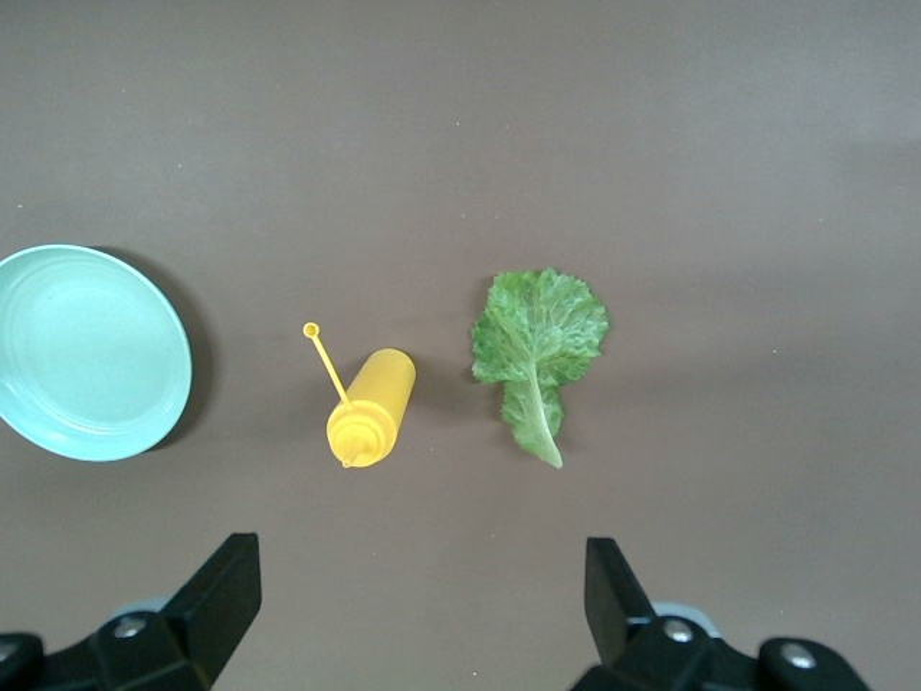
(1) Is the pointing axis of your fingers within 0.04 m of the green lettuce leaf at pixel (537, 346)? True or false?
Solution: false
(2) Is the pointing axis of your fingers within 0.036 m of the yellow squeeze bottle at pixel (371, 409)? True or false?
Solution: false
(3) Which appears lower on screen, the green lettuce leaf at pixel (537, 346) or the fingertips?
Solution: the fingertips
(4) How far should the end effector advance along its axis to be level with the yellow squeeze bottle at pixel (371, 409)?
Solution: approximately 0.204 m
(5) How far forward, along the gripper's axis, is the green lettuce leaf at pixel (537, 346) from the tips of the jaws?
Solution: approximately 0.322 m
